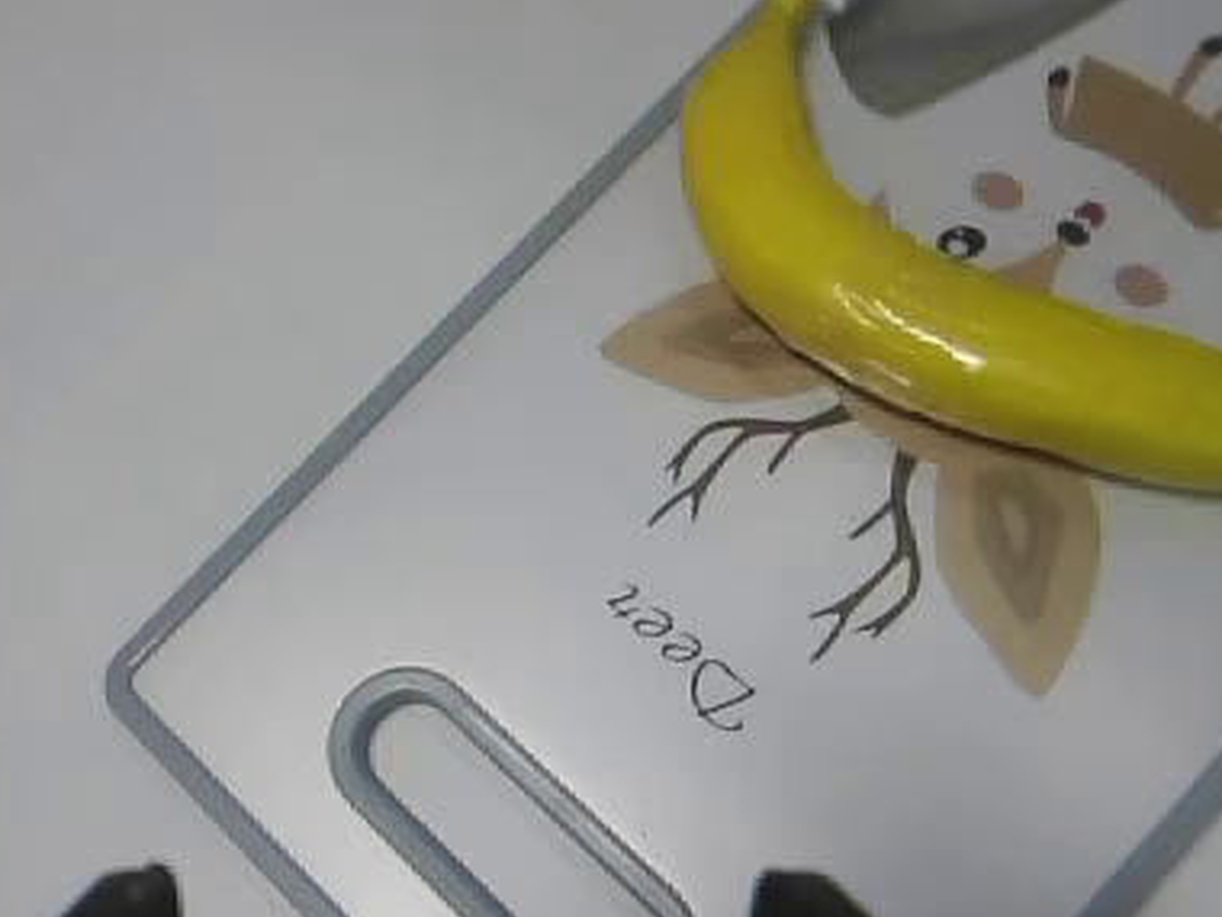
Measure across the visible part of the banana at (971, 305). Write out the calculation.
True span ≈ 15.5 cm
Endpoints: (702, 74), (1183, 487)
Span in pixels = √((1183 − 702)² + (487 − 74)²) = 634 px
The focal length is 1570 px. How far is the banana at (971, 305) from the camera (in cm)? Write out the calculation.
Depth = focal length × true span ÷ span in pixels = 1570 × 15.5 ÷ 634 = 38.4 cm
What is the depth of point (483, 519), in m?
0.413
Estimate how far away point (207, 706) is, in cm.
41.4
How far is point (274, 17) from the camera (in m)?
0.480
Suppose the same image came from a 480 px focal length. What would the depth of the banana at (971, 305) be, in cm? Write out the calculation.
Depth = focal length × true span ÷ span in pixels = 480 × 15.5 ÷ 634 = 11.7 cm
